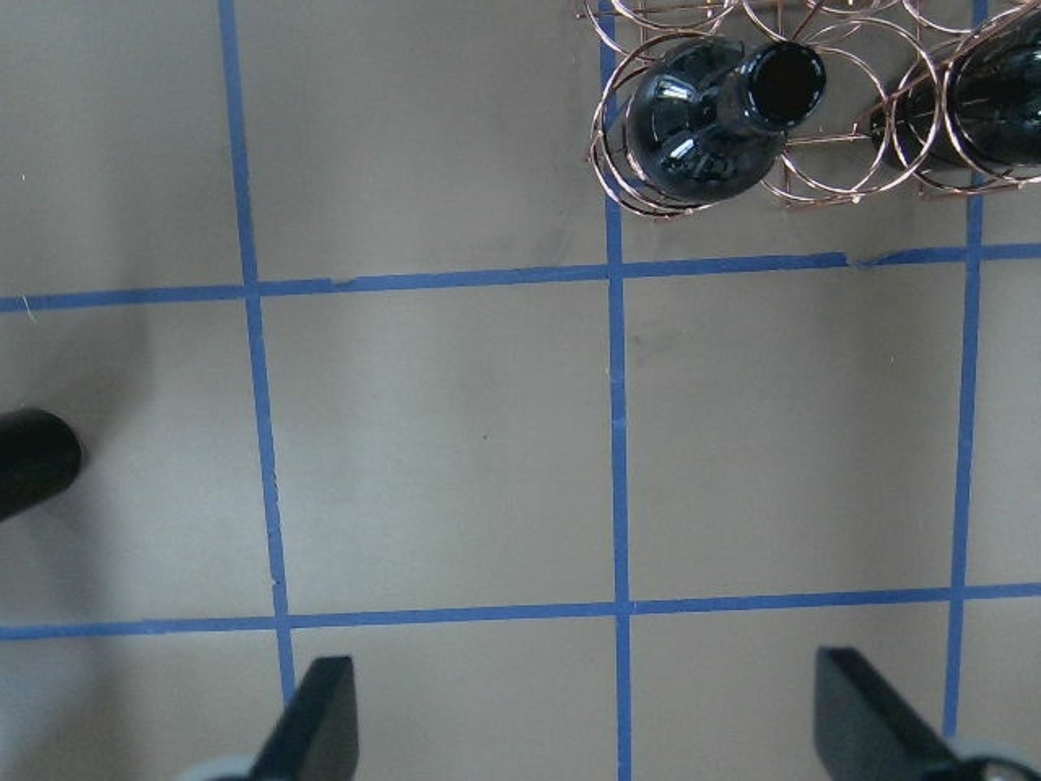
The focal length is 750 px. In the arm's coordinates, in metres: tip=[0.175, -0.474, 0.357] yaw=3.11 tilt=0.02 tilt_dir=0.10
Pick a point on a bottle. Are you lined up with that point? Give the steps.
Bottle: at (713, 113)
Spot straight below the gripper: (554, 425)
Gap right in the image ≈ 0.058 m
Gap up in the image ≈ 0.151 m
Image right, in the arm's axes = (cos(yaw), sin(yaw)) = (cos(3.11), sin(3.11)) = (-1.000, 0.032)
Image up, in the arm's axes = (-sin(yaw), cos(yaw)) = (-0.032, -1.000)
Move = gap right × image right + gap up × image up = 0.058 × (-1.000, 0.032) + 0.151 × (-0.032, -1.000) = (-0.063, -0.149) m
Goal = tip + move = (0.175, -0.474) + (-0.063, -0.149) = (0.112, -0.623) m
Length of the move = √((-0.063)² + (-0.149)²) = 0.162 m
Lined up (within 0.02 m)? 0.162 ≥ 0.02, so no
